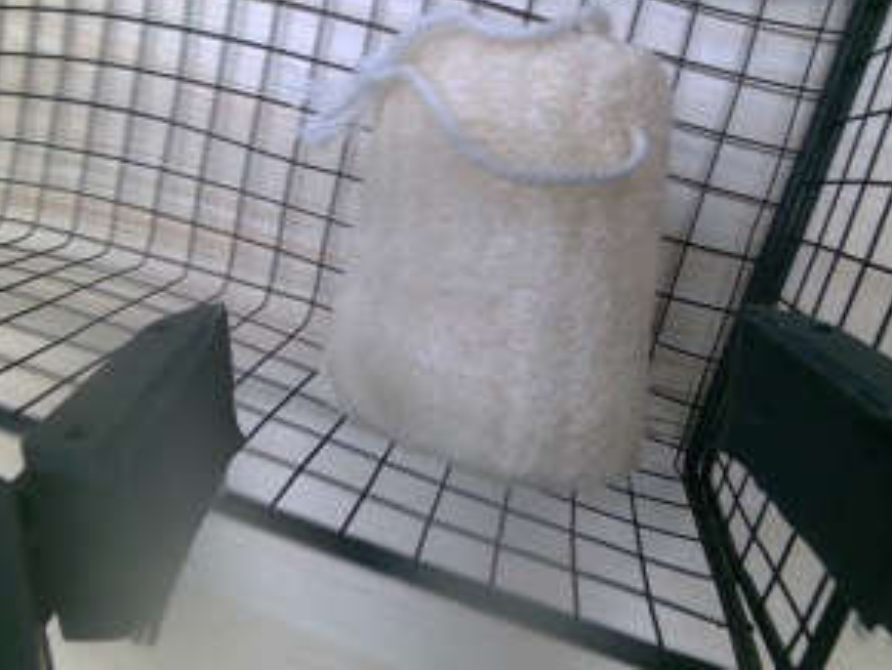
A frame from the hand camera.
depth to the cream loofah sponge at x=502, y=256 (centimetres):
10.8
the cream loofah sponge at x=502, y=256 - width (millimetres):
57
